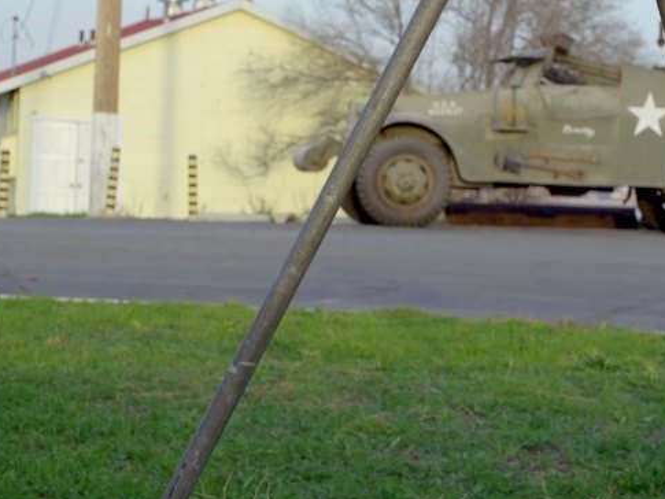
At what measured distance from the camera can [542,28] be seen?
36.3m

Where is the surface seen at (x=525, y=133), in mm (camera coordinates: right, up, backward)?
(2172, 1302, -17580)

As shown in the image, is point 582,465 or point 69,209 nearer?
point 582,465

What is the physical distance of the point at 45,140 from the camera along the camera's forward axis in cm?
3305

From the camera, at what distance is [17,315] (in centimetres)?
804

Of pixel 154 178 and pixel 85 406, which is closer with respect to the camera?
pixel 85 406

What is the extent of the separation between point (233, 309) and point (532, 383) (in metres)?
2.57

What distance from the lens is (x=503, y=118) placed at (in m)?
17.5

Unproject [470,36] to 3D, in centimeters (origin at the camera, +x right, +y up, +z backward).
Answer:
(325, 501, -3679)

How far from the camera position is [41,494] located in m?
4.58

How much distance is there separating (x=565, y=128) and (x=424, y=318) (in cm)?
948

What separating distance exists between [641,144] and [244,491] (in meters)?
13.6

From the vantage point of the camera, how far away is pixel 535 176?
17.6 meters

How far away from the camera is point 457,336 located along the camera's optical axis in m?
7.85

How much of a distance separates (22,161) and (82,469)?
2940cm

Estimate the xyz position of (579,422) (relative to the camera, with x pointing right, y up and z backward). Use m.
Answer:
(0.91, -0.64, -5.78)

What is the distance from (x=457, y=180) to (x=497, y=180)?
0.47 m

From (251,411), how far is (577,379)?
5.35 feet

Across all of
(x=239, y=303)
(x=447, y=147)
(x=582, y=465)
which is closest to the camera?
(x=582, y=465)

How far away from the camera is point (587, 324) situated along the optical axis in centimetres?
864

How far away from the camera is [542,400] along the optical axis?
610 centimetres

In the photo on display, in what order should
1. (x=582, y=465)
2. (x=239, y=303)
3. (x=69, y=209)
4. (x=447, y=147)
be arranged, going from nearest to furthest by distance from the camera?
(x=582, y=465) < (x=239, y=303) < (x=447, y=147) < (x=69, y=209)
